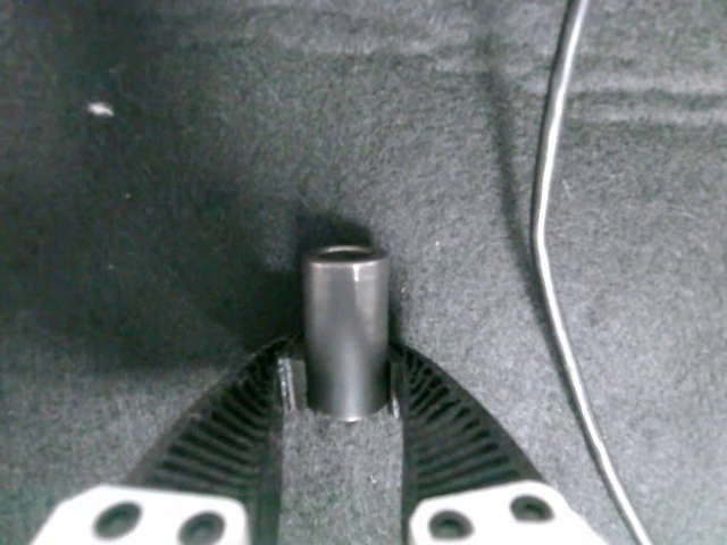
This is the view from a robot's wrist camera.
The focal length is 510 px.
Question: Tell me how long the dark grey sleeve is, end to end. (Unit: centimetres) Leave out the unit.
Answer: 3.8

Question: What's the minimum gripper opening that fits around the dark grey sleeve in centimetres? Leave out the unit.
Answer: 1.8

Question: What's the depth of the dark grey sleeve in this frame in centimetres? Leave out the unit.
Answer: 10.8

